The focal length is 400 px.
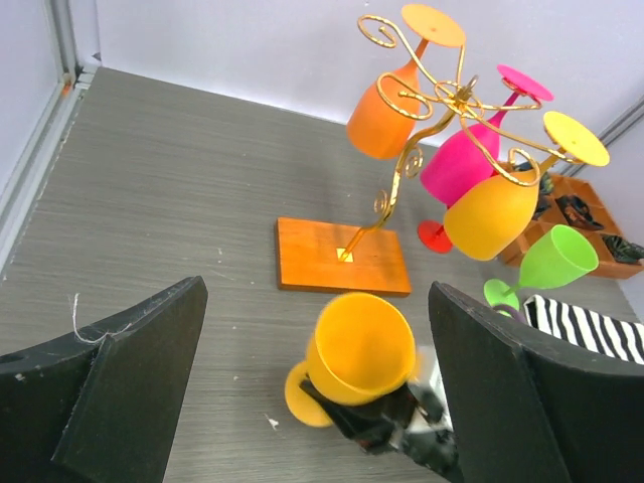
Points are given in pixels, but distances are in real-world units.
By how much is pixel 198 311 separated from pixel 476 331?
9.4 centimetres

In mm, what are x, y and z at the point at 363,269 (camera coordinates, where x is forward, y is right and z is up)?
(617, 65, -40)

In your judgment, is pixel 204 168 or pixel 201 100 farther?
pixel 201 100

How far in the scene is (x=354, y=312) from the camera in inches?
13.68

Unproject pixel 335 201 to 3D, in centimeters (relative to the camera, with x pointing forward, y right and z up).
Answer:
(71.2, 2.5, 7.5)

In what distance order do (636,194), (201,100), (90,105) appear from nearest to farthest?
(90,105) → (201,100) → (636,194)

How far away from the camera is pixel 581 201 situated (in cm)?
89.0

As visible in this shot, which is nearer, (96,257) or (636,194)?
(96,257)

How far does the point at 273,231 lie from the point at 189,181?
0.514 ft

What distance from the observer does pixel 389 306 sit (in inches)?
13.20

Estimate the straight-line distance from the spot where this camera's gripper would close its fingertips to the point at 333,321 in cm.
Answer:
20.5

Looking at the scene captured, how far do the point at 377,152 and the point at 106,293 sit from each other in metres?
0.388

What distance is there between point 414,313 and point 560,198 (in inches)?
19.64

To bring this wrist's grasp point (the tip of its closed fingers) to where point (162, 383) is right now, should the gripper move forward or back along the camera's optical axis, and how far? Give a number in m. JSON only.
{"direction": "back", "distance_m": 0.039}

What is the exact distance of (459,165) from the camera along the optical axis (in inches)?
19.78

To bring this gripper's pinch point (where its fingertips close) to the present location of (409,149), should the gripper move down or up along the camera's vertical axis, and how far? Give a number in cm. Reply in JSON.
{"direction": "up", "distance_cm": 13.0}

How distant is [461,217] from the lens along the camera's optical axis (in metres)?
0.471

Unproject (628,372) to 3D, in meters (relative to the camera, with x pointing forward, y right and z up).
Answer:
(0.062, 0.049, -0.021)

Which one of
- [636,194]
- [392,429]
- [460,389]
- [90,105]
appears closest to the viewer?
[460,389]

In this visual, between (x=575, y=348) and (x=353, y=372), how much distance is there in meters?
0.301

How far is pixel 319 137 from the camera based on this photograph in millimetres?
802

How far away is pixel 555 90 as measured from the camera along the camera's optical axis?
0.862 meters

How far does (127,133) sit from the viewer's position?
0.643m

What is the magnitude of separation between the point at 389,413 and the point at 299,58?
25.99 inches

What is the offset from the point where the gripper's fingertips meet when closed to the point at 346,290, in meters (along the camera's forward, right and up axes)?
(0.442, 0.039, -0.053)

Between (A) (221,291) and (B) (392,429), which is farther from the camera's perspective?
(A) (221,291)

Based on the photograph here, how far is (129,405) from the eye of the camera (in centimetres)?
9.1
